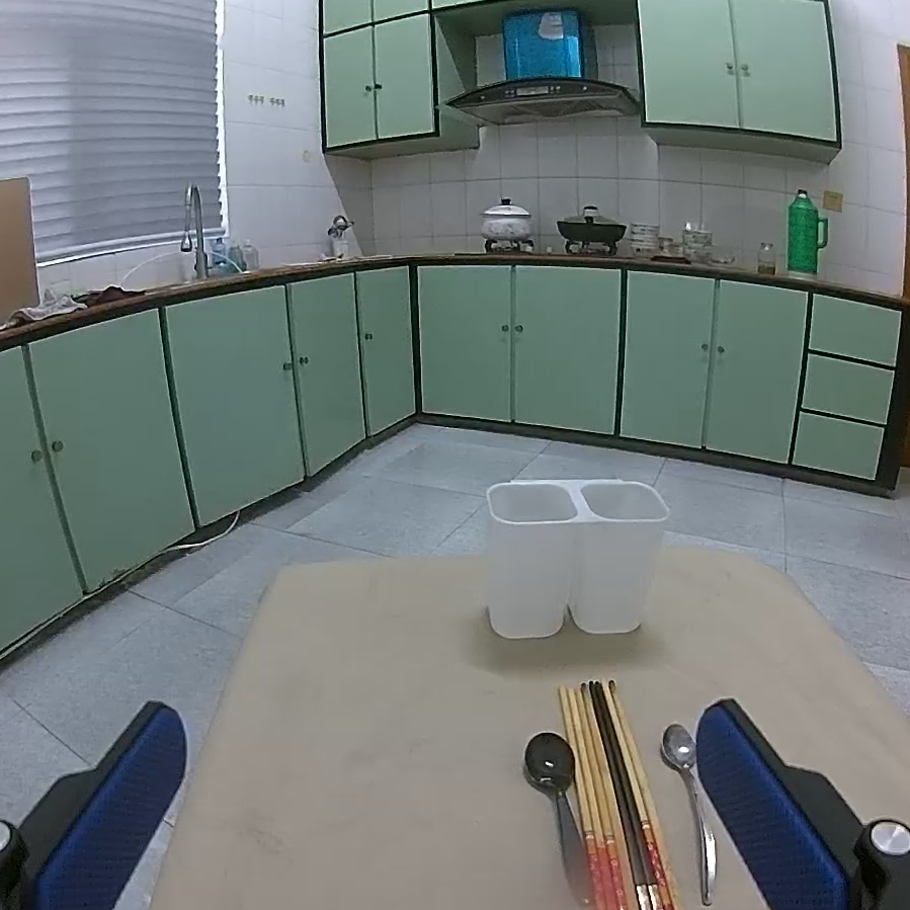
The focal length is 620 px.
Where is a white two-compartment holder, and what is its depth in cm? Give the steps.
Position in the image: (576, 548)
Endpoints: (487, 559), (655, 559)
Apparent size = 655 - 487 = 168 px
Physical size ≈ 13.9 cm
Distance = focal length · physical size / apparent size = 620 · 13.9 / 168 = 51.3 cm
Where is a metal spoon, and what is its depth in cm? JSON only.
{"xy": [677, 744], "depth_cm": 39.9}
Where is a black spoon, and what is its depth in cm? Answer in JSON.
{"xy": [548, 762], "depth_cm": 39.4}
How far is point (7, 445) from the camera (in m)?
1.163
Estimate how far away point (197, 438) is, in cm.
169.6
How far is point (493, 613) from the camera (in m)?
0.532
